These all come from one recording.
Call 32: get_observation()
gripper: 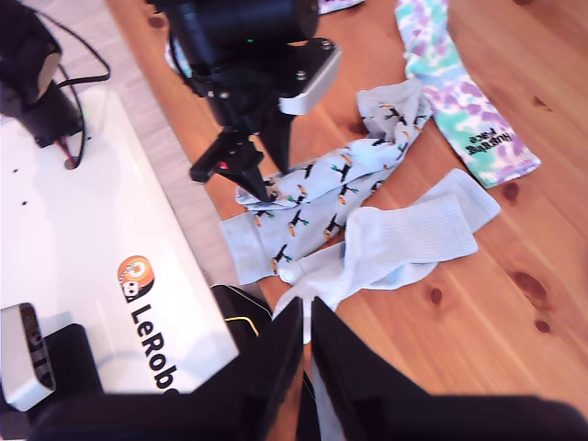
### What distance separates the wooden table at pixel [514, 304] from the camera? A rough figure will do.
411 millimetres

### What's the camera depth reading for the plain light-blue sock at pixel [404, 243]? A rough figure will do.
424 millimetres

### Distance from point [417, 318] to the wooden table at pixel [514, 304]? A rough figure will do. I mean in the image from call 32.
96 millimetres

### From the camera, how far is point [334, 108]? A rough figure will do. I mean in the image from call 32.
527 millimetres

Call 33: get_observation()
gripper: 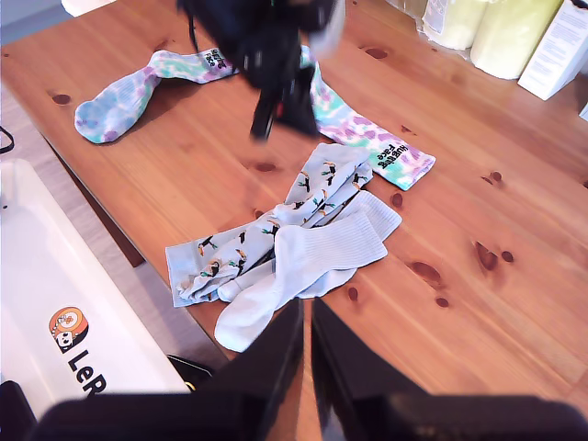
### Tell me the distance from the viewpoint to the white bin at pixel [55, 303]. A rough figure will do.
446 millimetres

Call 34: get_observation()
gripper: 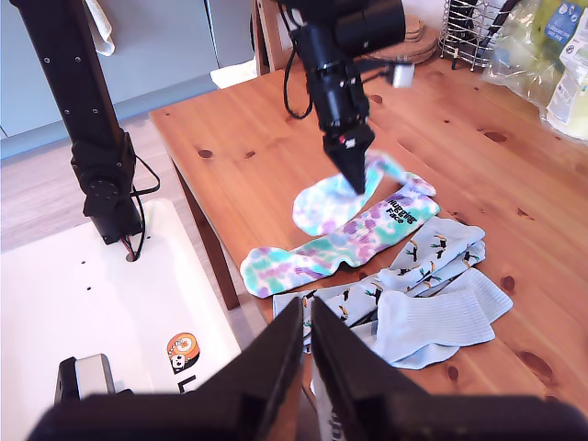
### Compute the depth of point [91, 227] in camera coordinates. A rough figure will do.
623 millimetres

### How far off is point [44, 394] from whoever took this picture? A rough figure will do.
456 millimetres

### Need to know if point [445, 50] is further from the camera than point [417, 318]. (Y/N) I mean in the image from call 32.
Y

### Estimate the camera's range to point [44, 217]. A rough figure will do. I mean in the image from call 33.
511 millimetres

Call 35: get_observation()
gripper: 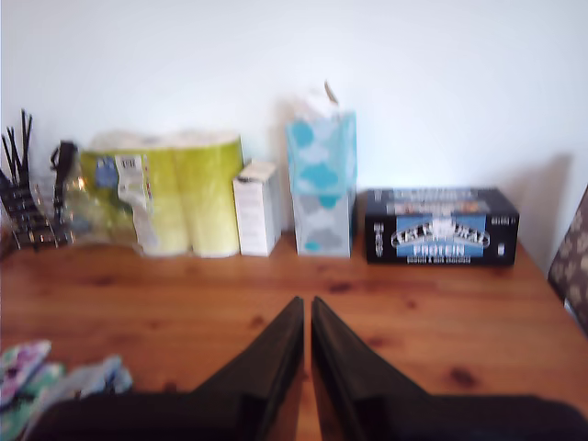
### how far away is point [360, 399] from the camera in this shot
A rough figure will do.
72 millimetres

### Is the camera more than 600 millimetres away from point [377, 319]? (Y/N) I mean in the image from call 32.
N

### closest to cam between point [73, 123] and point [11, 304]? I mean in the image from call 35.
point [11, 304]

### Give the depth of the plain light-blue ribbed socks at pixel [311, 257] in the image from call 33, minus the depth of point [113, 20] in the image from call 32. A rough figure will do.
-144 millimetres

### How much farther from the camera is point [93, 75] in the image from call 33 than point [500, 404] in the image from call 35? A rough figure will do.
628 millimetres

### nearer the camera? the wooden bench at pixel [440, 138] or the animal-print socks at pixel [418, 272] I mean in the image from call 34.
the animal-print socks

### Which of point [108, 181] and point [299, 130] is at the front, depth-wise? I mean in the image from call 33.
point [299, 130]

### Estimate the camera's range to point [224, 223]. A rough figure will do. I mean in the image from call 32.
460 millimetres

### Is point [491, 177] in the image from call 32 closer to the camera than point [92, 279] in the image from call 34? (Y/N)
Y

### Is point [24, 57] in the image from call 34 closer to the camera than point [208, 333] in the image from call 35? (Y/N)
N

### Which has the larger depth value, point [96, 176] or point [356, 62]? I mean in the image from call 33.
point [356, 62]

